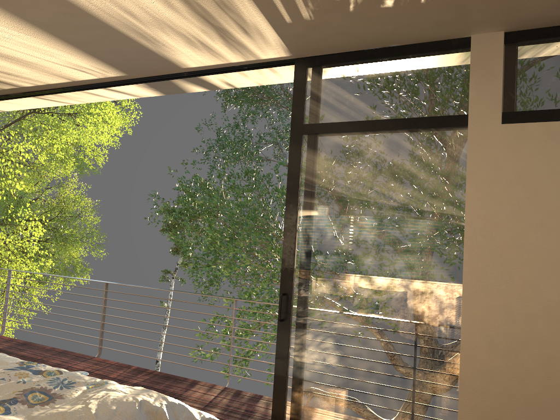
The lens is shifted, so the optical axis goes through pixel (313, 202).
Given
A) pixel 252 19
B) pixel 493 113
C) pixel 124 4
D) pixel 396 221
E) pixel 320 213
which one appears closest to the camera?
pixel 124 4

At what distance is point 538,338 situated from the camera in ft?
7.53

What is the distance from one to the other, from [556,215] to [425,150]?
735 mm

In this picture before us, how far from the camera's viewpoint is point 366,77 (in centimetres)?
286

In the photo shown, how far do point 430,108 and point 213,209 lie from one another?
2190 cm

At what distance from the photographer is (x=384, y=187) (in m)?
2.74

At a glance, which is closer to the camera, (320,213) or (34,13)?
(34,13)

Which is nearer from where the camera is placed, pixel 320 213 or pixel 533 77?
pixel 533 77

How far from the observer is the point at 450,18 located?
7.59 ft

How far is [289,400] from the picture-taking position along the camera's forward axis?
287 cm

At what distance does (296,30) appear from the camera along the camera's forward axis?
8.16 feet

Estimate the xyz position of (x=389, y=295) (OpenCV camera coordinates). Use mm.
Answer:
(415, 510, 2670)

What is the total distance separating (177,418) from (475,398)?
142 cm

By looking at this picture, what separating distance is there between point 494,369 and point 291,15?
6.43 feet

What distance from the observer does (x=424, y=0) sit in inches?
81.3

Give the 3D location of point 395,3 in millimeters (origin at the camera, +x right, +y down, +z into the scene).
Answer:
(353, -866, 2096)

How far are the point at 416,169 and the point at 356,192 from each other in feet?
1.22

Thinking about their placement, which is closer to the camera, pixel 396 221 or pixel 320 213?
pixel 396 221

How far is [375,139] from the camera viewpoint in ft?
9.18

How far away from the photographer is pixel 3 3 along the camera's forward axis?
6.82 feet

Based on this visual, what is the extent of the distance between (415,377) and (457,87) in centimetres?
157

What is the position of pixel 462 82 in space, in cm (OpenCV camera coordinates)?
(80, -65, 261)

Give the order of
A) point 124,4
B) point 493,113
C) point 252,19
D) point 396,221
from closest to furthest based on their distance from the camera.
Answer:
1. point 124,4
2. point 252,19
3. point 493,113
4. point 396,221
